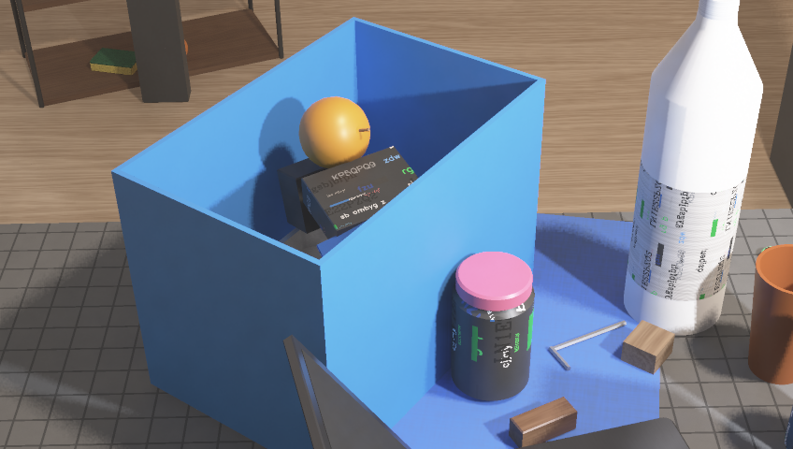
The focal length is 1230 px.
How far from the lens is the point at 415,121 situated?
1124mm

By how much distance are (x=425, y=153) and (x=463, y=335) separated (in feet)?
0.712

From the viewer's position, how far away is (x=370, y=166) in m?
1.011

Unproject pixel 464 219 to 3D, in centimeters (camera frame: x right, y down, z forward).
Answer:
(5.4, -0.4, 98.0)

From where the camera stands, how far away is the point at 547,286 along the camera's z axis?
1.144 m

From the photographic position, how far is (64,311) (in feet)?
3.704

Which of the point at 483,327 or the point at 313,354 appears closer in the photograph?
the point at 313,354

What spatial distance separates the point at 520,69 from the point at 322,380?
215.2 cm

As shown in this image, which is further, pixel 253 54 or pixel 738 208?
pixel 253 54

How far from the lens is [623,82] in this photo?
2.852m

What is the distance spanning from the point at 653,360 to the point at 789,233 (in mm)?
261

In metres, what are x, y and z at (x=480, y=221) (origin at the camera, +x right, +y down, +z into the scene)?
(0.069, -0.003, 1.006)

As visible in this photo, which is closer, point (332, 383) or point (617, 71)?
point (332, 383)

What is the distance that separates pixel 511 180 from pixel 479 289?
114 mm

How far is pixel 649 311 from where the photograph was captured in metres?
1.085

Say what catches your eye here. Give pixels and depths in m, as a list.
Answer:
- hex key (580, 340): 1.080 m

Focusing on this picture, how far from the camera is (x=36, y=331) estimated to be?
1.108 meters

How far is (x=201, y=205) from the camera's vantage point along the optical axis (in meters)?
1.014
